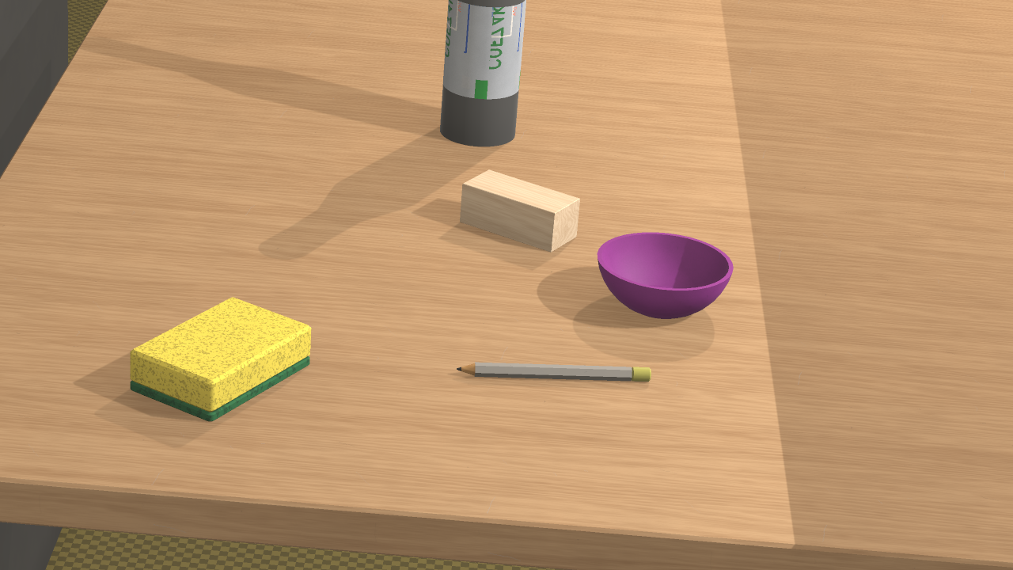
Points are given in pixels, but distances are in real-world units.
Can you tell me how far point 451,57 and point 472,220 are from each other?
179mm

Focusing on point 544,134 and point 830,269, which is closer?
point 830,269

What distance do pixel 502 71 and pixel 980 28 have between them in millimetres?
591

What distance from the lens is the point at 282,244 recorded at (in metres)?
1.647

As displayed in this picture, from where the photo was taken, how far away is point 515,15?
70.91 inches

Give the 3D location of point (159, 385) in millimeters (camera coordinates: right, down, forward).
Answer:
(-211, 61, 1422)

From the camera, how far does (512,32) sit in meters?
1.806

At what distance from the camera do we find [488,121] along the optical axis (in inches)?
72.02

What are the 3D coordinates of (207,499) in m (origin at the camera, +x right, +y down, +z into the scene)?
(-0.170, 0.122, 1.334)

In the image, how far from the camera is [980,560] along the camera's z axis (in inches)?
52.48

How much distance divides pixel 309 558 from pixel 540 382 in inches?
45.77

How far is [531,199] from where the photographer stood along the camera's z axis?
167.3 centimetres

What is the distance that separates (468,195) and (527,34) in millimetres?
426

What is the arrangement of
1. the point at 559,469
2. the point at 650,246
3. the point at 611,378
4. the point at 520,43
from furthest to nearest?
the point at 520,43
the point at 650,246
the point at 611,378
the point at 559,469

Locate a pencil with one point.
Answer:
[558, 371]

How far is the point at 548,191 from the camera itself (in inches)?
66.47

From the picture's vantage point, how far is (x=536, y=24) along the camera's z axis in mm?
2111

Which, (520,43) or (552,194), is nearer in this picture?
(552,194)

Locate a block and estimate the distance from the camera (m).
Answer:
(519, 210), 1.671 m
